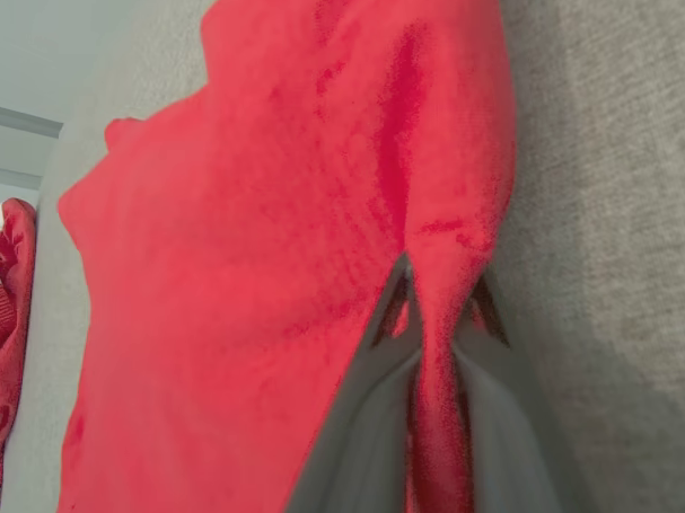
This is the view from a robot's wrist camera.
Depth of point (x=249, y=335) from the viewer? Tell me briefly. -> The camera sees point (x=249, y=335) at a depth of 145 mm.
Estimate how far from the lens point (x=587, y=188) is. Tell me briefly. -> From the lens, point (x=587, y=188) is about 100 mm away.
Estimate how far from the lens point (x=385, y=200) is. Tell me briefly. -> In this image, the depth of point (x=385, y=200) is roughly 110 mm.
